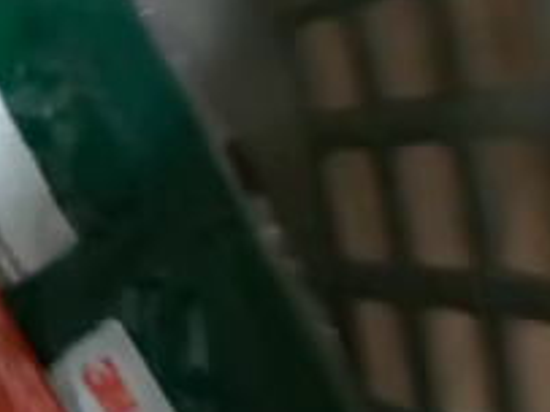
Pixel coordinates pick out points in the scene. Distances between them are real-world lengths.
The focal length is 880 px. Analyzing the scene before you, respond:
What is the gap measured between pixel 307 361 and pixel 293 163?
0.051 m

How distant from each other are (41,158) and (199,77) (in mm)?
45

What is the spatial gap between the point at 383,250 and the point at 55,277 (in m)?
0.081

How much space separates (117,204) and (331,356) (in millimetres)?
73

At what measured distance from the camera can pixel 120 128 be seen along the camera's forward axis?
0.205 metres

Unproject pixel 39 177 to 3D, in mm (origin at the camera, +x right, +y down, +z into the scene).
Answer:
(-53, -7, 194)

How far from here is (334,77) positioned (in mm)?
222

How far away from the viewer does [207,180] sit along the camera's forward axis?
0.711ft

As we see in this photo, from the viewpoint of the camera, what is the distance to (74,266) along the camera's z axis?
0.198 m

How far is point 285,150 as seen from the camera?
0.229 m

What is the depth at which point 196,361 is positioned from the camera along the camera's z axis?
0.215 m

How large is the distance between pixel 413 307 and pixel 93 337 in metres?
0.078

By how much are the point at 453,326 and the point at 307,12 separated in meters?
0.082

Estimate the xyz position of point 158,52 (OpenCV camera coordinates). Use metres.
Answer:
(-0.028, -0.036, 0.210)

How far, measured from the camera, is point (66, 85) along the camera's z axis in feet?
0.649

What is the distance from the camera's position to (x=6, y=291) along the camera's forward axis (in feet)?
0.621

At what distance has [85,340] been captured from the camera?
200mm

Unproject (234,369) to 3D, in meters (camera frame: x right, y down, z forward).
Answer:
(-0.011, 0.041, 0.220)
